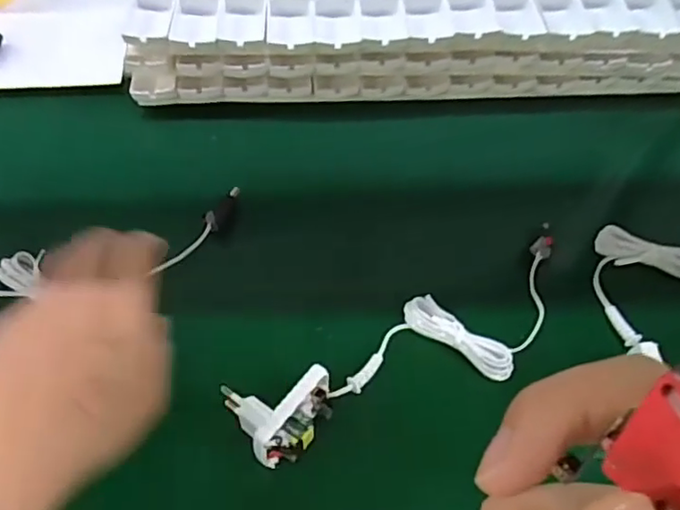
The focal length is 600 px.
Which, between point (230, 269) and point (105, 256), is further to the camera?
point (230, 269)

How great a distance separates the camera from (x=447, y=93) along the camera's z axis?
0.550m

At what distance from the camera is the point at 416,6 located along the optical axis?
53.3cm

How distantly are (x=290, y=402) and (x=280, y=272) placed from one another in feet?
0.785

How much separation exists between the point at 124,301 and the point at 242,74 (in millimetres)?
284

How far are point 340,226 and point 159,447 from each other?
0.266 m

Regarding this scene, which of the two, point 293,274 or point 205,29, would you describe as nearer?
point 205,29

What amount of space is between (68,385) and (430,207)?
1.250 feet

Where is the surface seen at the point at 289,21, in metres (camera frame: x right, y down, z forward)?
(-0.044, -0.201, 0.511)

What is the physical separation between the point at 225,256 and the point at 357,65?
21.2 centimetres

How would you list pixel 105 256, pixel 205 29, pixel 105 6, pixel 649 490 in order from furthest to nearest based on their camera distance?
pixel 105 6
pixel 205 29
pixel 105 256
pixel 649 490

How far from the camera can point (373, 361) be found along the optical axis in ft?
1.273

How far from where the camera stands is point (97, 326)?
10.52 inches

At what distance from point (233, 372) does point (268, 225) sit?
15.1cm

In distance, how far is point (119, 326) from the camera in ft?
0.897

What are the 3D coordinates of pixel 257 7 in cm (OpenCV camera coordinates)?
(-7.2, -21.6, 51.7)

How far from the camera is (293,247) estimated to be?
57.1 cm

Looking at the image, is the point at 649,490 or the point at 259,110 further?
the point at 259,110

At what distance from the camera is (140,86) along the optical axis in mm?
513

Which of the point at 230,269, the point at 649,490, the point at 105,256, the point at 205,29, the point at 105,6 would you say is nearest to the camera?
the point at 649,490

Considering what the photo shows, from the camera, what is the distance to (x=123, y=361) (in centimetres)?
26.5

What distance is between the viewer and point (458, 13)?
531 mm

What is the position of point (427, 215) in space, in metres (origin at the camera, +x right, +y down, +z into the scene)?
(0.080, -0.037, 0.554)
